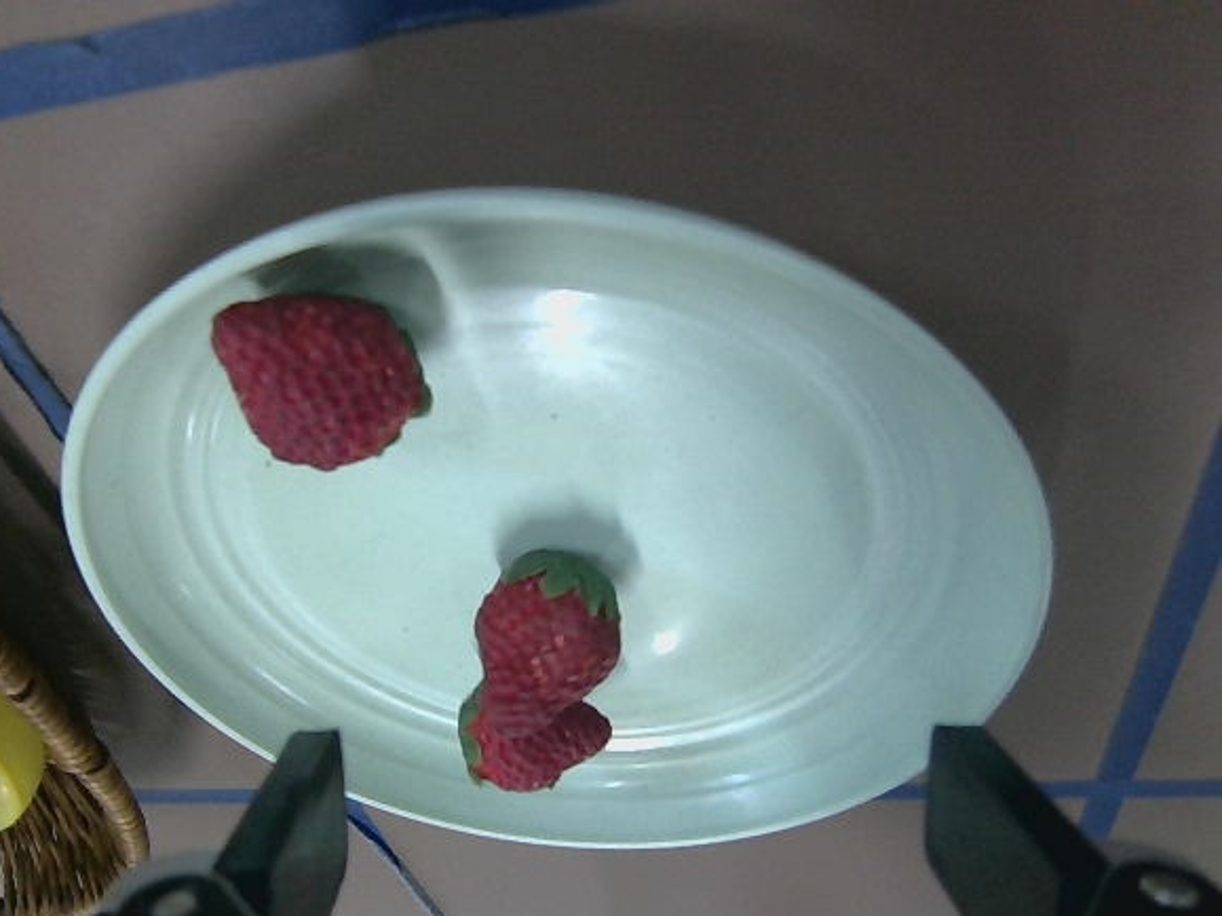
Prompt: the depth at the strawberry at 323,370?
[a] 12 inches
[b] 6 inches
Response: b

Prompt: Exceeds 0.47 inches in width: the strawberry at 323,370?
[a] No
[b] Yes
Response: b

